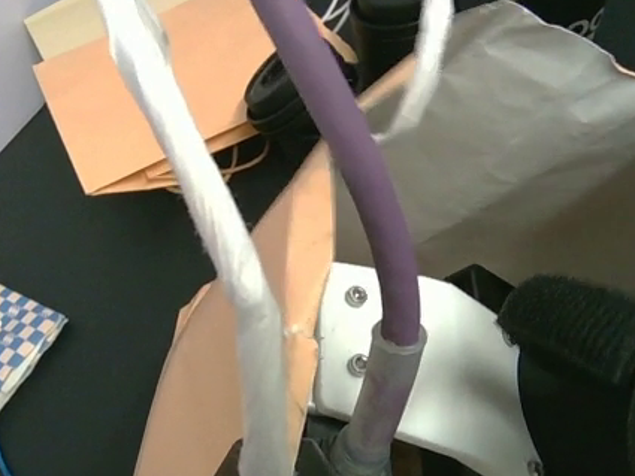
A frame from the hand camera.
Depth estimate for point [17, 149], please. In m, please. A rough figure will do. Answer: Looks like 0.64 m.
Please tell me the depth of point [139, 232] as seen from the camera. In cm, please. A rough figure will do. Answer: Around 51 cm.
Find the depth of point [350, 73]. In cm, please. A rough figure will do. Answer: 47 cm or so.
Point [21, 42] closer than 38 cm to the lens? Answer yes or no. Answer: No.
